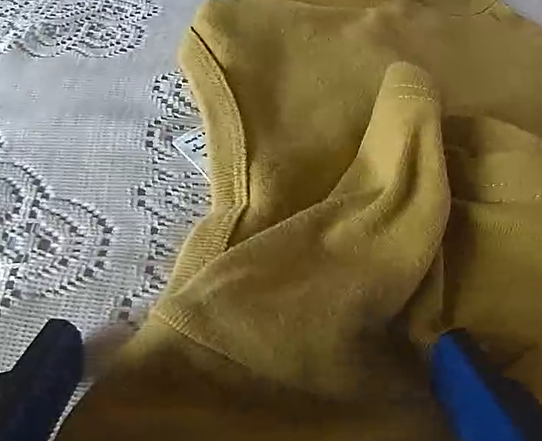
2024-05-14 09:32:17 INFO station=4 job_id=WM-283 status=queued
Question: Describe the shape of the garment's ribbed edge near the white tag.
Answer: A curved band

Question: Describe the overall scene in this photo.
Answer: A mustard-yellow garment with ribbed edging lies crumpled on a white, lace-like patterned cloth. A small white tag pokes out beside its neckline. Two gripper tips, one dark and one blue, show at the bottom of the view.

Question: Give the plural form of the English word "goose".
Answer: Geese

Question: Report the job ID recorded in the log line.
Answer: The job ID is WM-283.

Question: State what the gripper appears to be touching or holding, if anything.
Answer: Apparently the yellow fabric

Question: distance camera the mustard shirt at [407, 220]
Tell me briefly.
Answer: It's 4.9 inches away.

